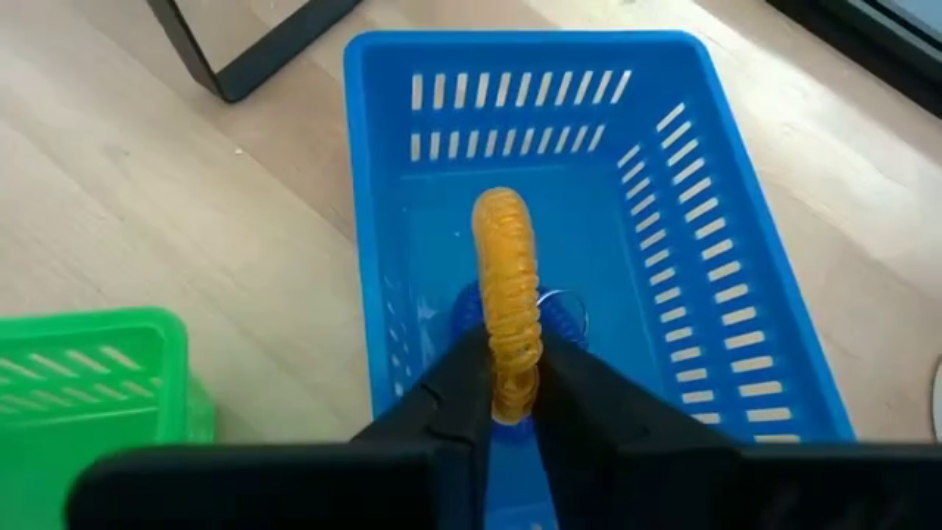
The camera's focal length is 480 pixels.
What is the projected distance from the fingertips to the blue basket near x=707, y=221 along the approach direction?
5.4 centimeters
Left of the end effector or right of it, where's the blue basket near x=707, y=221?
Right
